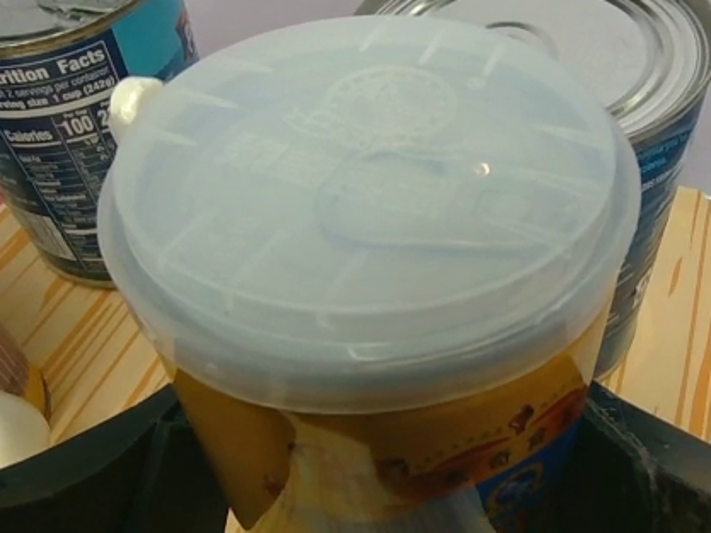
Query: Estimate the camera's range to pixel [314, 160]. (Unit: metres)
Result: 0.077 metres or so.
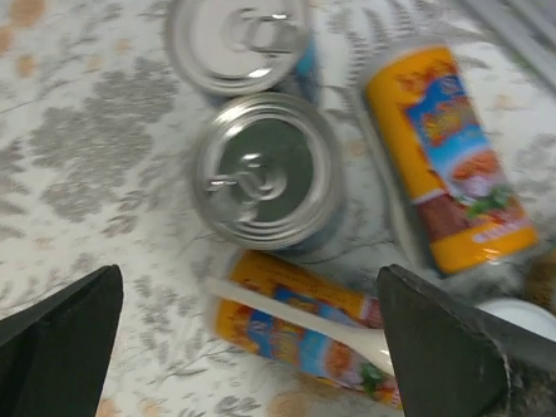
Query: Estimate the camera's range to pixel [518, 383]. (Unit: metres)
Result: 0.073 metres or so.
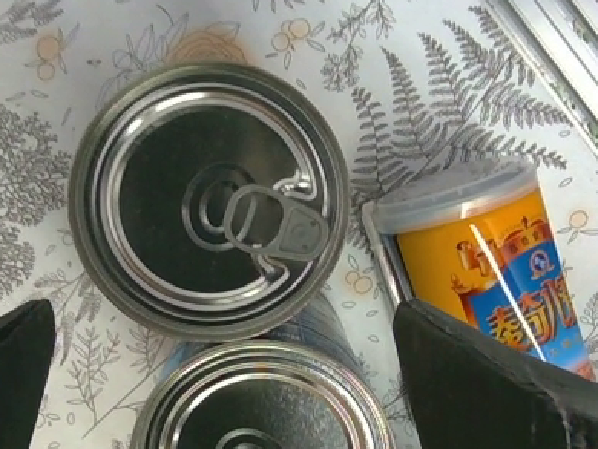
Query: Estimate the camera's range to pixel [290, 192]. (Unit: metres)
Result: 0.183 metres or so.
